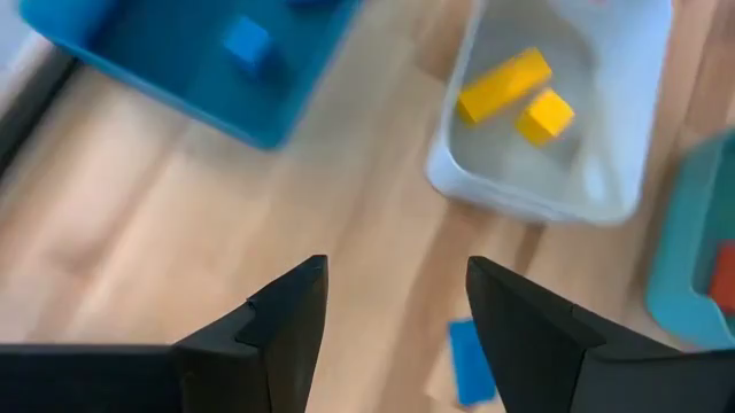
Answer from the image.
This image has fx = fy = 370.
In the frame, the blue bin at column 701, row 217 relative to the yellow block at column 521, row 73 is on the right.
As viewed by the camera, the gripper fingers sit, relative to the blue cube at column 248, row 44, on the right.
In camera directions, the yellow block at column 521, row 73 must be moved to the yellow cube at column 547, row 116 by 0.6in right, 1.6in down and 0.6in back.
to line up with the gripper, the blue block at column 473, row 376 should go in the frame to the left.
The vertical direction in the image that takes the gripper toward the blue block at column 473, row 376 is down.
Vertical direction of the blue cube at column 248, row 44 from the blue block at column 473, row 376 in the frame: up
For the yellow cube at column 547, row 116 versus the blue bin at column 701, row 217 in the camera frame, the vertical direction is up.
